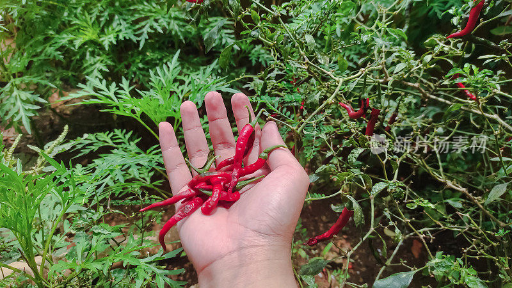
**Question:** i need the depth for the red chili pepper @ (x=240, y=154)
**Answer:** 14.2 inches.

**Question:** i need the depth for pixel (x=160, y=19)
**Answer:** 21.2 inches.

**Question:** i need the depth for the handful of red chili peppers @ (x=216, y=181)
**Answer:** 14.3 inches.

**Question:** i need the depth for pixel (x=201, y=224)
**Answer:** 13.0 inches.

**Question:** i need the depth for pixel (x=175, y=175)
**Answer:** 15.2 inches.

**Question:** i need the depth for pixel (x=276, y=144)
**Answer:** 13.5 inches.

